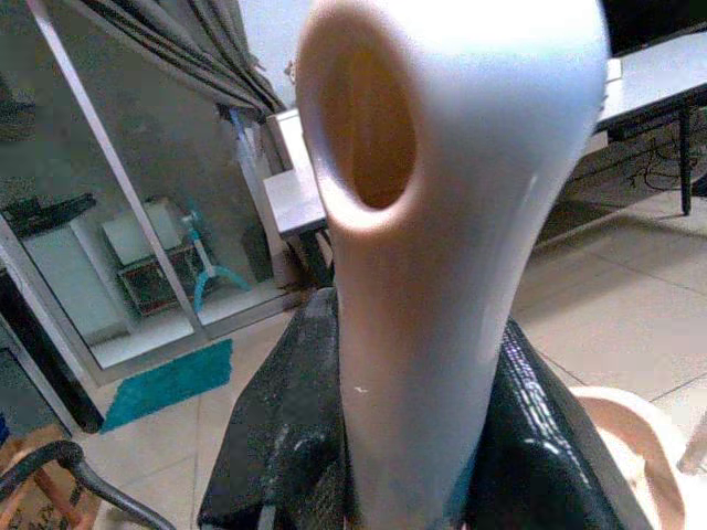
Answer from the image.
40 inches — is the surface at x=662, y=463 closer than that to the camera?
Yes

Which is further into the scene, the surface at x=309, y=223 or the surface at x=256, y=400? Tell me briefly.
The surface at x=309, y=223 is the farther one.

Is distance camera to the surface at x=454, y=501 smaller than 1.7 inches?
No

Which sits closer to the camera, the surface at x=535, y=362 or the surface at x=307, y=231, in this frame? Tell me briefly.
The surface at x=535, y=362.

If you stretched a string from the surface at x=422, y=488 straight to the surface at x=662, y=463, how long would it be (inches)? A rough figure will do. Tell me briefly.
About 25 inches, straight-line.

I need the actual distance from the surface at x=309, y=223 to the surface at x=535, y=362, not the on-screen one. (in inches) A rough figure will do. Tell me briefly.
They're about 31 inches apart.

